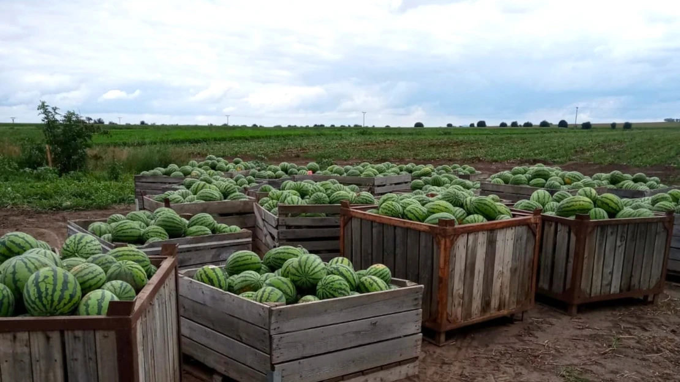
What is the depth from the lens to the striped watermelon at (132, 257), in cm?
373.4
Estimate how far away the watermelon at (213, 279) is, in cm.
441.0
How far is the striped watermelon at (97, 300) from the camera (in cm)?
281.8
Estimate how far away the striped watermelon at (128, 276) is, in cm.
336.5
